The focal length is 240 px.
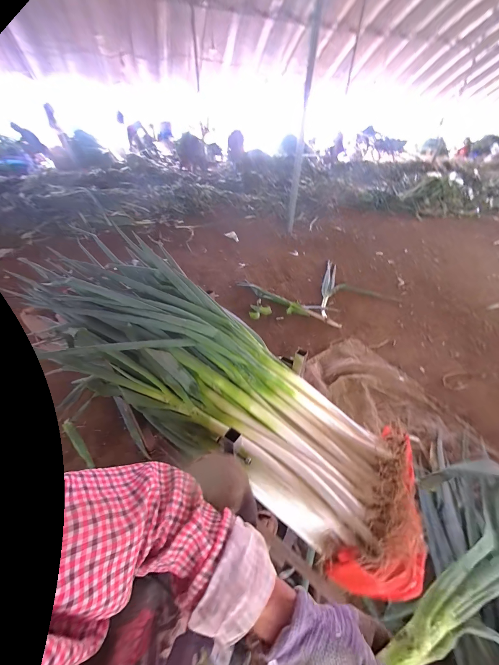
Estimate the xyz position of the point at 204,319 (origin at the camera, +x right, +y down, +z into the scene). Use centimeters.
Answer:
(-11.5, -3.2, 61.8)

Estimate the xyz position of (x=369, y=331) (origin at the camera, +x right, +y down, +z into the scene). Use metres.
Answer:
(0.681, -0.004, 1.393)

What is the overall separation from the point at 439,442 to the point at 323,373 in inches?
18.72

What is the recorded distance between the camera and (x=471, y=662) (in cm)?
47.9

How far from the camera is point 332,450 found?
52.9 centimetres

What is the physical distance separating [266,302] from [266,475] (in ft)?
3.994

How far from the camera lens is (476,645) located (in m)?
0.489

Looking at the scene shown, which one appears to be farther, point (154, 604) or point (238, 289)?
point (238, 289)

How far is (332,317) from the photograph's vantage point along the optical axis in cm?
147.1

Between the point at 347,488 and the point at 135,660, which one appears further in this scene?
the point at 347,488

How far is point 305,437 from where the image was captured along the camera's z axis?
21.42 inches

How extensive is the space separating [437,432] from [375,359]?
0.387 metres

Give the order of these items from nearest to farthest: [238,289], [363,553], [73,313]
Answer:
[363,553]
[73,313]
[238,289]

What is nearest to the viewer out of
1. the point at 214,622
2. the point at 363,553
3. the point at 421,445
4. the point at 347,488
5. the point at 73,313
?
the point at 214,622

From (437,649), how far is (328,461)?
255mm

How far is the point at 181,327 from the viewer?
569 millimetres

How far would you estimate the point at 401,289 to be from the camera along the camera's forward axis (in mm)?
1769

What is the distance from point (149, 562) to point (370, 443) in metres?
0.460

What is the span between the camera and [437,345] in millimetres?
1307

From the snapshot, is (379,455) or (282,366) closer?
(379,455)

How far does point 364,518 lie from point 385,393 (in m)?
0.737

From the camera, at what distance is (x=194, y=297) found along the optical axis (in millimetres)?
666

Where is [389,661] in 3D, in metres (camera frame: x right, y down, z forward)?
(0.152, 0.358, 0.267)
